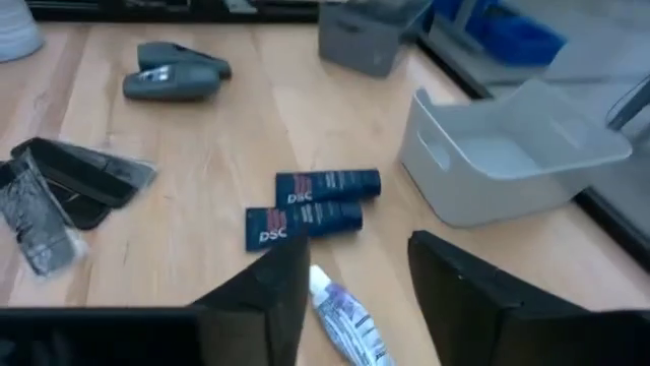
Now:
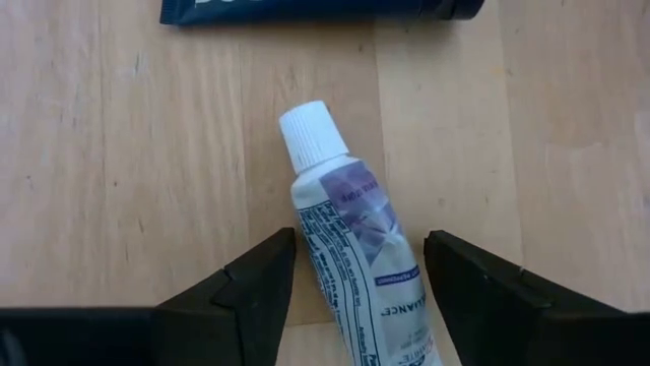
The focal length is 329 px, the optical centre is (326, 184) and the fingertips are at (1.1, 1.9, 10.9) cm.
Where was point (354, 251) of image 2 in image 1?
[344, 317]
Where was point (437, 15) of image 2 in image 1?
[350, 232]
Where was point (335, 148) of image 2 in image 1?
[327, 280]
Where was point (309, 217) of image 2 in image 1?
[323, 306]
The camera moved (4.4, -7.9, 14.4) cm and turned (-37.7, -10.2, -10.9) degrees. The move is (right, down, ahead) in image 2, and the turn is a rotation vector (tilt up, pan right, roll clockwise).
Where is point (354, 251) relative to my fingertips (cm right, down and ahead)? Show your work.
In image 1: (344, 317)
Lens distortion: small
Without the rotation = (344, 317) rotated by (37.7, 10.2, 10.9) degrees = (400, 100)
Disparity in y = 100 - 251 = -151 px
Pixels from centre = 100 - 184 = -84 px
Depth = (focal length · move down - pixels from centre · move ahead) / disparity = (329 · (-7.9) - (-84) · 14.4) / (-151) = (-2599.1 - (-1209.6)) / (-151) = -1389.5 / (-151) = 9.2 cm
Right of the camera = (x - centre x) · depth / focal length = (354 - 326) · 9.2 / 329 = 0.8 cm
Down from the camera = (y - centre y) · depth / focal length = (251 - 184) · 9.2 / 329 = 1.9 cm
Offset = (right, down, depth) - fingertips = (0.8, 1.9, 9.2) - (1.1, 1.9, 10.9) = (-0.3, 0.0, -1.7) cm
Would closing now pinch that exact spot? yes
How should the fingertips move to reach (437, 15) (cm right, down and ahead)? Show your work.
In image 1: (350, 232)
Lens distortion: small
Without the rotation = (350, 232) rotated by (37.7, 10.2, 10.9) degrees = (432, 9)
Disparity in y = 9 - 15 = -6 px, too small to triangulate
Depth ≈ 10.1 cm
Right of the camera = (x - centre x) · depth / focal length = (437 - 326) · 10.1 / 329 = 3.4 cm
Down from the camera = (y - centre y) · depth / focal length = (15 - 184) · 10.1 / 329 = -5.2 cm
Offset = (right, down, depth) - fingertips = (3.4, -5.2, 10.1) - (1.1, 1.9, 10.9) = (2.3, -7.1, -0.8) cm
Would closing now pinch that exact spot? no
